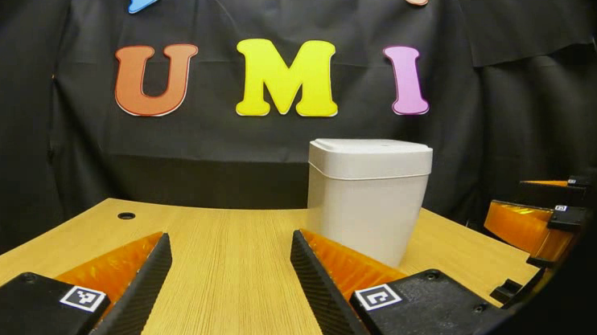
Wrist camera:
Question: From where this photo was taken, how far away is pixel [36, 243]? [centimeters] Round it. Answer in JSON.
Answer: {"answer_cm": 32}

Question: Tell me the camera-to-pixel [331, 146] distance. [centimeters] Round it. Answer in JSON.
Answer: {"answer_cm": 40}

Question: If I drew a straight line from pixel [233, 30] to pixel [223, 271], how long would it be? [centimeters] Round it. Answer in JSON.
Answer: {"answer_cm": 85}

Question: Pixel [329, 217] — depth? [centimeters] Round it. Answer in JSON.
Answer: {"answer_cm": 40}

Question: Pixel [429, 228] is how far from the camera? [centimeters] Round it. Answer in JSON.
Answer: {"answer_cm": 70}

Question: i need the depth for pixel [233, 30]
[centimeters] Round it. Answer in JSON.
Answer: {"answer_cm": 76}

